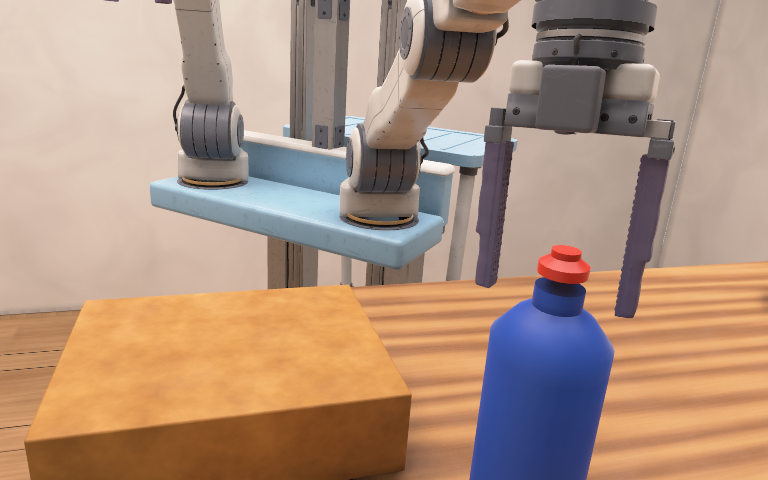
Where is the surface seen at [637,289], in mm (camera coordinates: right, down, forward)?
(154, 30, 348)

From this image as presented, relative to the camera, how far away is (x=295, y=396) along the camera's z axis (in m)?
0.406

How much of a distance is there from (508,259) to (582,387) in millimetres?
3215

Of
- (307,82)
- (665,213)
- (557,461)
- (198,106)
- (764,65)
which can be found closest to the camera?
(557,461)

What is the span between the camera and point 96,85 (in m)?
2.521

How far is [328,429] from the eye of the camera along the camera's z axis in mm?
407

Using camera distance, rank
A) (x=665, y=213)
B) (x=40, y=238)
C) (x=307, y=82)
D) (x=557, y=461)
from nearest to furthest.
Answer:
1. (x=557, y=461)
2. (x=307, y=82)
3. (x=40, y=238)
4. (x=665, y=213)

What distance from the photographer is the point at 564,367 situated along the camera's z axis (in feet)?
0.985

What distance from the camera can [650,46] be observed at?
3243 millimetres

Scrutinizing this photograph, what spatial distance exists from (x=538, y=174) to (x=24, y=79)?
2.597 meters

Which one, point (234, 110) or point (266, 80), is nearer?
point (234, 110)

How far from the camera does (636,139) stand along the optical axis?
3.427 m

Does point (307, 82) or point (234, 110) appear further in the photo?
point (307, 82)

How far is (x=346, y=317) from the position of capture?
0.525 m

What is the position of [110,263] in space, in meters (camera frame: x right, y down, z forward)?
(-1.335, 0.115, 2.794)

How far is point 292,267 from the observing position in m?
1.276

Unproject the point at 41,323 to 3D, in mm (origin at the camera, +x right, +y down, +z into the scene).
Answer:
(-1603, 391, 2680)

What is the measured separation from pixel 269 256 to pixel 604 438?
93.2 cm

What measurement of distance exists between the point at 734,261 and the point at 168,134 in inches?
122.50

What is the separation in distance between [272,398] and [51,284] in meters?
2.796

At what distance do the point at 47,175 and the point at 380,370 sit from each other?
2.652 m

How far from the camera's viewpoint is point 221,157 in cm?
107.4

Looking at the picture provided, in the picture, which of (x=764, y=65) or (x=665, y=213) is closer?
(x=764, y=65)
